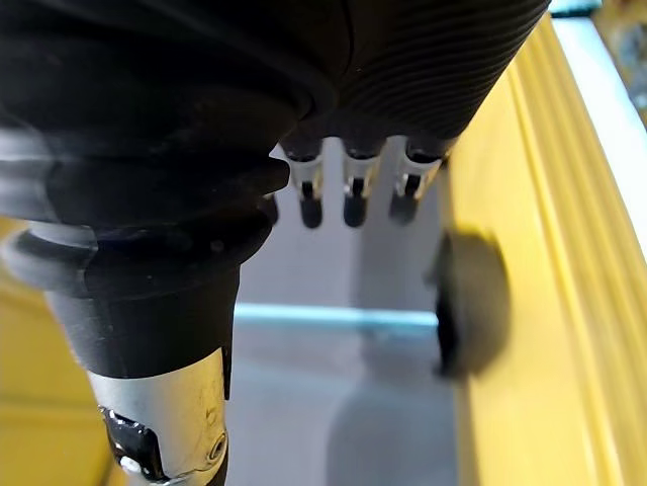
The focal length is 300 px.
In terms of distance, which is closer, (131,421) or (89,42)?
(89,42)

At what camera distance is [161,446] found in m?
0.087

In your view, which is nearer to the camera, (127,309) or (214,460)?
(127,309)

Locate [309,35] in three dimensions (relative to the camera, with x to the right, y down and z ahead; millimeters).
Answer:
(-1, -38, 53)

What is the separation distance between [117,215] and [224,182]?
1.9cm

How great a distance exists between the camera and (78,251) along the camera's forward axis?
0.060m

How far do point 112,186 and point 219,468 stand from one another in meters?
0.108

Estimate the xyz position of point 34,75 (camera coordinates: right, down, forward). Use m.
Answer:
(-0.038, -0.024, 0.041)

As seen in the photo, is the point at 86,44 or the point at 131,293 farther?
the point at 131,293

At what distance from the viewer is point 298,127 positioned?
9.1 centimetres

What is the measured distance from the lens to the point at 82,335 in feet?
0.227

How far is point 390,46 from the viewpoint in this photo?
0.064 meters

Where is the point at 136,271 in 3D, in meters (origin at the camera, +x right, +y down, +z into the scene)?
(-0.036, 0.003, 0.061)

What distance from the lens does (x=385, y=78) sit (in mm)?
73

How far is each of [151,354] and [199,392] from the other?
20 millimetres

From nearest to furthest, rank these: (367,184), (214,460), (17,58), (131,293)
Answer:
(17,58) < (131,293) < (214,460) < (367,184)

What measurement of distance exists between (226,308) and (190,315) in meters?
0.011

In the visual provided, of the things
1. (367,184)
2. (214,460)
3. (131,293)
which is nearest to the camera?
(131,293)

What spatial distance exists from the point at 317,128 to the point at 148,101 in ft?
0.187

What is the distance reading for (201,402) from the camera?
0.089m

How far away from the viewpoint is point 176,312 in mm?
72

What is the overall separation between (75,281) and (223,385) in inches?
2.17

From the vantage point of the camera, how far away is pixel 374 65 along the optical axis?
0.069 meters
